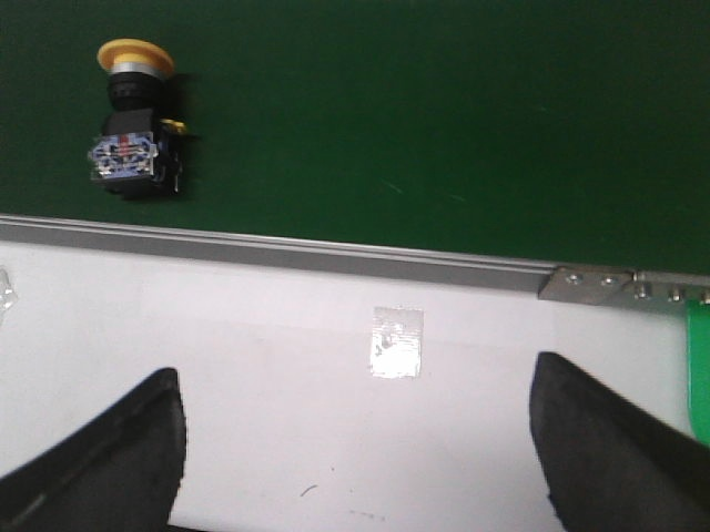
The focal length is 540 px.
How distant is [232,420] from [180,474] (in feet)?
0.771

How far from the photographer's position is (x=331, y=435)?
1.053 feet

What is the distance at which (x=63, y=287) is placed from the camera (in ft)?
1.223

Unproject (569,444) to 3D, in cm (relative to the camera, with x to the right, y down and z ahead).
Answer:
(3.9, 3.4, 9.7)

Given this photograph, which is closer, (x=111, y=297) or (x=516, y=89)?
(x=516, y=89)

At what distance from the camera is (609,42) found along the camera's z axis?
0.286 metres

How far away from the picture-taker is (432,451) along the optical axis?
311mm

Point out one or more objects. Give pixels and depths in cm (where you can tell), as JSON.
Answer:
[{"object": "white table", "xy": [287, 367], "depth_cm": 33.6}, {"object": "metal rail", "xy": [276, 253]}]

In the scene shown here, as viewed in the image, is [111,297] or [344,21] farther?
[111,297]

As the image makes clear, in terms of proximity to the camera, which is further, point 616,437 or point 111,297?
point 111,297

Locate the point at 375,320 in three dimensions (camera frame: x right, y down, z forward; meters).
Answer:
(0.015, 0.042, 0.335)

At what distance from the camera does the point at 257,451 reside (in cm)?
32.5

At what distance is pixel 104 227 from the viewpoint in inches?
12.20

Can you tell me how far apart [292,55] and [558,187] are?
163 mm

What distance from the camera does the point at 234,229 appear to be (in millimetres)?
290

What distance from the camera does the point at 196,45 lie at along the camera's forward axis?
324 millimetres

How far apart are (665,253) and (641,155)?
50mm

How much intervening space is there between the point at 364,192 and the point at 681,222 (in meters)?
0.151
